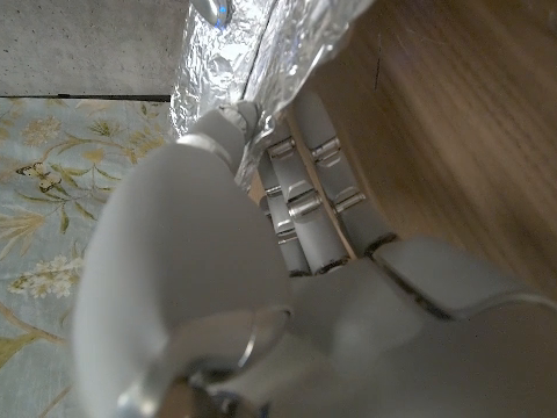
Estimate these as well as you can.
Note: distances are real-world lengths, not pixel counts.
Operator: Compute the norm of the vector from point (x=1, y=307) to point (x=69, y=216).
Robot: 17.2 cm.
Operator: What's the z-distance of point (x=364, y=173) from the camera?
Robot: 22.9 cm.
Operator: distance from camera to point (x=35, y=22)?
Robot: 57.6 cm.
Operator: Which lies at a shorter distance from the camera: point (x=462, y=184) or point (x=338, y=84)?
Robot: Point (x=462, y=184).
